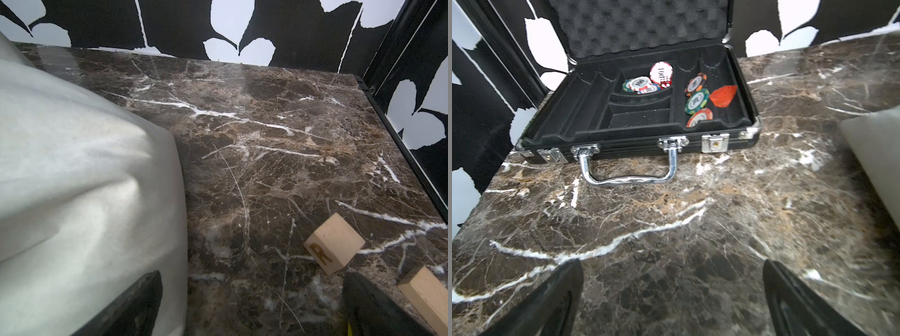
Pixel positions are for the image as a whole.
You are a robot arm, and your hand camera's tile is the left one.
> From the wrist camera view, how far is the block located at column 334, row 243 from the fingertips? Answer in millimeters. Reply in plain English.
That's about 84mm.
